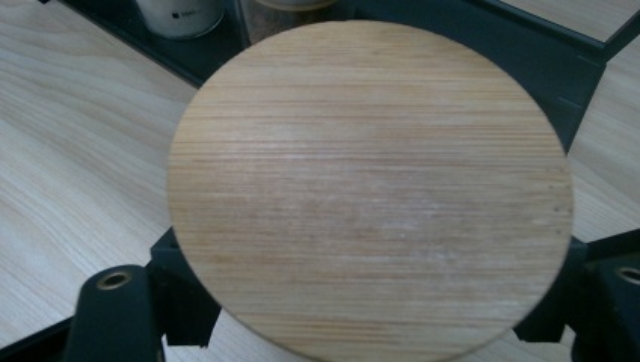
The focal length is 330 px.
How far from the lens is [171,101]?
0.23m

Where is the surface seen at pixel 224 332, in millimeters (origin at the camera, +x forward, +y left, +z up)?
(169, 49, -79)

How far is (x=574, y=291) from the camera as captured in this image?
0.07m

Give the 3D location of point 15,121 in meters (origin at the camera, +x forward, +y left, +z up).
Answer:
(0.215, 0.200, 0.039)

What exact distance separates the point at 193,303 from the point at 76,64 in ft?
0.80

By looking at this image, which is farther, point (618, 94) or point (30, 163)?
point (618, 94)

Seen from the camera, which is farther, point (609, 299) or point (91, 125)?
point (91, 125)

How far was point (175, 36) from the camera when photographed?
0.741 feet

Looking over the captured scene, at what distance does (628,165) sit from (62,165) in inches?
14.59

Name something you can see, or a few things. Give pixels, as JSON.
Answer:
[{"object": "lid", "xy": [369, 187]}]

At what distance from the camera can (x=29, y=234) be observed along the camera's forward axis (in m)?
0.19

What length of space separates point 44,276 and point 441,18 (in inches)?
12.28

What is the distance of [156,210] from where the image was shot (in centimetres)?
19.5

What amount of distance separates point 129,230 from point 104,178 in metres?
0.04

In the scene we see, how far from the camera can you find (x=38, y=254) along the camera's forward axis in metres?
0.18

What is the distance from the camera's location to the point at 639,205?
0.686ft

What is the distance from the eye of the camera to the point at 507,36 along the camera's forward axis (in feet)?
0.81

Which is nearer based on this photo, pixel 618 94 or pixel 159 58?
pixel 159 58
